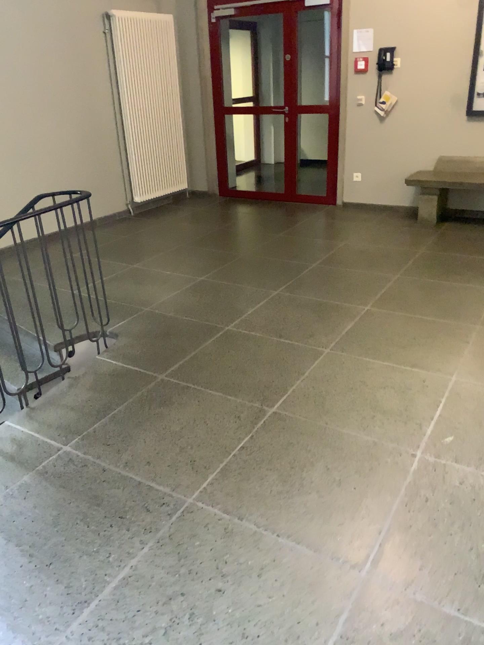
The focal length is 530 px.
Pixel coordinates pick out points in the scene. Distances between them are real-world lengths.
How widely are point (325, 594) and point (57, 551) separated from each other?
92cm

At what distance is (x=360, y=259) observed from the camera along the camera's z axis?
451 centimetres

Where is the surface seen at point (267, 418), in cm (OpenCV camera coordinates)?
(12, 48, 252)

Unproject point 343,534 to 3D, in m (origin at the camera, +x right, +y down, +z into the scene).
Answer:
(0.35, 0.76, 1.86)

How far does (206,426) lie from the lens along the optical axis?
2.49 metres

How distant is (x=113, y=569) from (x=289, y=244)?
3637 millimetres

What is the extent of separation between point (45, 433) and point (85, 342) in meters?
0.87

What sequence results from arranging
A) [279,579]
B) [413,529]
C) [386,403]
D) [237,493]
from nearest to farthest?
1. [279,579]
2. [413,529]
3. [237,493]
4. [386,403]

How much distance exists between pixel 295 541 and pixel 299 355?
134cm

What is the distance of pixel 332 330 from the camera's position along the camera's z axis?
10.9 ft

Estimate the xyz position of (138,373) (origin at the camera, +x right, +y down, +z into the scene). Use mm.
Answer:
(-564, 317, 2947)

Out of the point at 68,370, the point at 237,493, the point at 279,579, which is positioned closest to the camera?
the point at 279,579

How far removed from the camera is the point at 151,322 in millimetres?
3525

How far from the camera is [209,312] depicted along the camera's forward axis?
365 cm

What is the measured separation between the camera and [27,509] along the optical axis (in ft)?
6.70

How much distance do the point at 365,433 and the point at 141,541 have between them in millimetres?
1064

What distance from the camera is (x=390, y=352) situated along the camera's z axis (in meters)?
3.01

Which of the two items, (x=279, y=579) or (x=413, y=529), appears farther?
(x=413, y=529)

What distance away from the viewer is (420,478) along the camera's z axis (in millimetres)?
2088

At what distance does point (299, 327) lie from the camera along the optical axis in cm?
338

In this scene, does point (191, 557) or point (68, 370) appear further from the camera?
point (68, 370)

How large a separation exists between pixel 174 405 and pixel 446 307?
1976 millimetres
